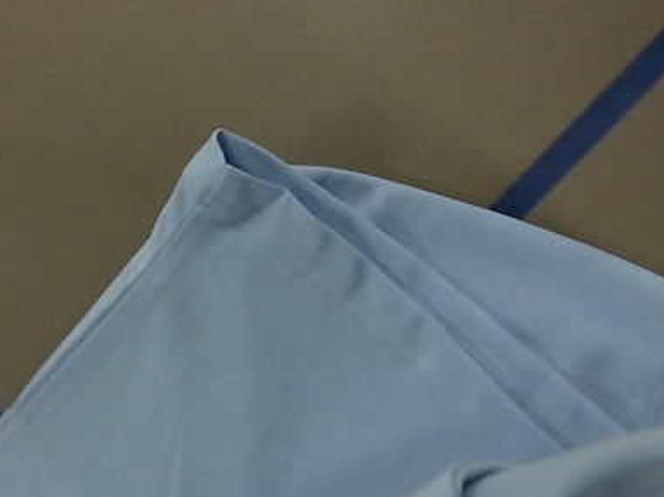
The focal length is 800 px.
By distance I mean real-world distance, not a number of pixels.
How far off is pixel (323, 345) from pixel (252, 449)? -> 1.7 in.
Between pixel (491, 279) and pixel (111, 279), how far is it? -> 5.4 in.
In this picture, how far from the camera is pixel (106, 296)? -> 11.4 in.
